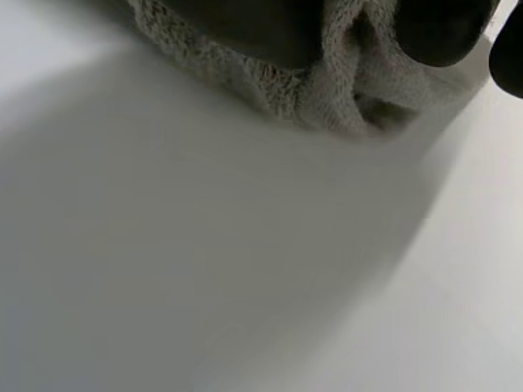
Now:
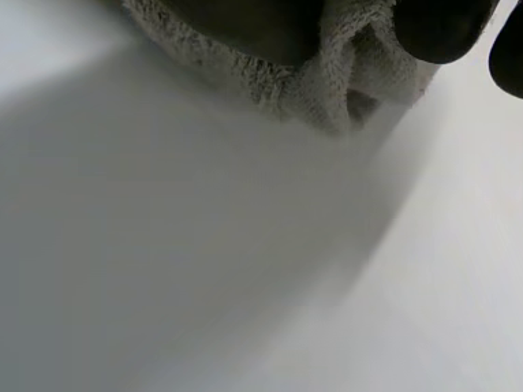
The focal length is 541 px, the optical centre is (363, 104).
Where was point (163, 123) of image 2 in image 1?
[260, 167]
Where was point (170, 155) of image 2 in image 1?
[270, 201]
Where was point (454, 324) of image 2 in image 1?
out of view
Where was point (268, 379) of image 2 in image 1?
out of view
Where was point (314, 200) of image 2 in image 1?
[416, 239]
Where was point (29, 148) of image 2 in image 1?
[133, 204]
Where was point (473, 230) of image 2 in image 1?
out of view
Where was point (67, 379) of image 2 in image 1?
out of view
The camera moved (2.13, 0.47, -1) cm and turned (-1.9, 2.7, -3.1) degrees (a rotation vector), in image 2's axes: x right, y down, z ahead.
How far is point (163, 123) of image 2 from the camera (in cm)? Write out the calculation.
Same point in image 1: (260, 167)
Lens distortion: small
With the camera's turn undone = (260, 167) rotated by (1.9, -2.7, 3.1) degrees = (231, 143)
Disparity in x = 231 - 163 = 68 px
Pixels from centre = 231 - 363 = -132 px
Depth = (focal length · move right - pixels from centre · move ahead) / disparity = (541 · 2.13 - (-132) · (-1)) / 68 = (1152.33 - 132) / 68 = 1020.33 / 68 = 15.0 cm
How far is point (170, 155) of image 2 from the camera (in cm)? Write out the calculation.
Same point in image 1: (270, 201)
Lens distortion: small
With the camera's turn undone = (270, 201) rotated by (1.9, -2.7, 3.1) degrees = (239, 178)
Disparity in x = 239 - 170 = 69 px
Pixels from centre = 239 - 363 = -124 px
Depth = (focal length · move right - pixels from centre · move ahead) / disparity = (541 · 2.13 - (-124) · (-1)) / 69 = (1152.33 - 124) / 69 = 1028.33 / 69 = 14.9 cm
